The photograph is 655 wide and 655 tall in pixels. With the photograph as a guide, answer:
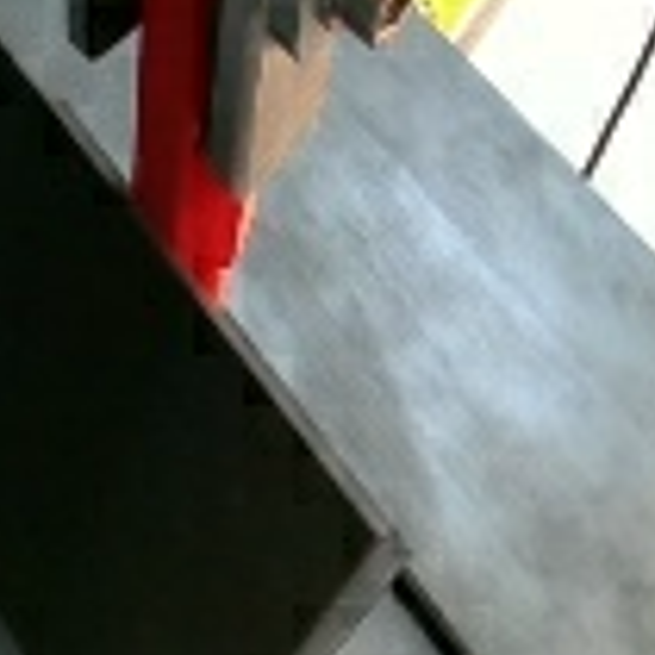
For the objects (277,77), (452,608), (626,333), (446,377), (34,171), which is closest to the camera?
(277,77)

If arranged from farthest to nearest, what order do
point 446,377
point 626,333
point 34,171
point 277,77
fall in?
point 626,333, point 446,377, point 34,171, point 277,77

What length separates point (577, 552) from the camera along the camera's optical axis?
0.39 meters

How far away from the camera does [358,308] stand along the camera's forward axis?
41.3 centimetres

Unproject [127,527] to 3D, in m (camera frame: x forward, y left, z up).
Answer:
(0.142, 0.029, -0.022)

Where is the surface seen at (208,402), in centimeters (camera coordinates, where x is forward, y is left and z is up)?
(14.1, 1.7, -0.8)

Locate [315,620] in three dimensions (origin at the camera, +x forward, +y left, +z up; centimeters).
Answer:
(13.6, 0.2, -3.0)

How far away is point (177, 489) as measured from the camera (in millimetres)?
141

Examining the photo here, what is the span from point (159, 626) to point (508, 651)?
24.7 centimetres

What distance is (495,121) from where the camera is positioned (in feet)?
1.61

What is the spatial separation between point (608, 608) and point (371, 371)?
0.347 ft

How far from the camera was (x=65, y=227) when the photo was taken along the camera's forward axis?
0.15 m

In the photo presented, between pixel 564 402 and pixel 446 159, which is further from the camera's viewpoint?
pixel 446 159

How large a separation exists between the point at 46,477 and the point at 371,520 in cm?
4.9

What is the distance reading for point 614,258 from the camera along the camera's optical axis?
18.59 inches

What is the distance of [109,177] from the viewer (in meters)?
0.15

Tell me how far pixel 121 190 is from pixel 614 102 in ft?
1.54

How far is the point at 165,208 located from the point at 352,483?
42 millimetres

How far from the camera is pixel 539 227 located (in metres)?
0.47

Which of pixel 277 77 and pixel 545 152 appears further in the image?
pixel 545 152

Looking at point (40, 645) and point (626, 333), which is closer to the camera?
point (40, 645)

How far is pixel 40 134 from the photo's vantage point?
14.9cm

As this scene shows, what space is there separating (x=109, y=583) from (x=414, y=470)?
0.25 meters
